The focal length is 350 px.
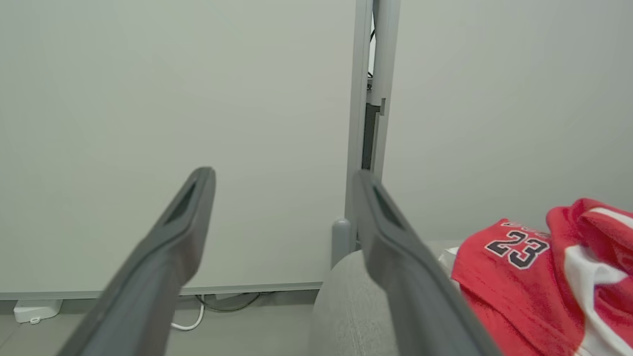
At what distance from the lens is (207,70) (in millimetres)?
616

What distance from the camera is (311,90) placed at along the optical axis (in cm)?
65.7

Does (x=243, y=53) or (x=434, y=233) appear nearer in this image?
(x=243, y=53)

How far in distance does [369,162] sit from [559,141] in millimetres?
398

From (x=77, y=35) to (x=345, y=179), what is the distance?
568 mm

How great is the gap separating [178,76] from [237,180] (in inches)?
9.11

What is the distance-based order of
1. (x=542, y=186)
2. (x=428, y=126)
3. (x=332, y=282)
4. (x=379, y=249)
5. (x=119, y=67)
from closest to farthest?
(x=379, y=249)
(x=332, y=282)
(x=119, y=67)
(x=428, y=126)
(x=542, y=186)

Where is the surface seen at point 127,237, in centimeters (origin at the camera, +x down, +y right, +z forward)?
(12.7, -40.4, 71.7)

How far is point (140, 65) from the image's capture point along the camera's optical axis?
59.5 centimetres

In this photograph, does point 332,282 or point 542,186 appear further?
point 542,186

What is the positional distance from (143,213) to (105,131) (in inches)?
7.23

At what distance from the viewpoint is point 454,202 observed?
0.791 m

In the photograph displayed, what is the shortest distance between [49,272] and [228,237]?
0.408 meters

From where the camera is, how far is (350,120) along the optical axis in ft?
2.266

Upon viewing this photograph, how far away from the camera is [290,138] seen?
687 mm

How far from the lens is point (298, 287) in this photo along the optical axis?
2.723ft

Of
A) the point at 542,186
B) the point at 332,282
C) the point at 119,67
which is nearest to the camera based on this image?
the point at 332,282

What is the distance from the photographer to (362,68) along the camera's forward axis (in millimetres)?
655

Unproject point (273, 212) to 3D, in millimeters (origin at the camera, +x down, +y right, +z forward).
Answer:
(73, -93, 744)

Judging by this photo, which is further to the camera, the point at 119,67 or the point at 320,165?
the point at 320,165

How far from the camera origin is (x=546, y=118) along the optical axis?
73.0 centimetres

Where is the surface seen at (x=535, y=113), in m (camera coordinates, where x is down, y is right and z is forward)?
(-0.130, 0.437, 0.722)

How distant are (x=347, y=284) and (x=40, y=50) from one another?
25.38 inches
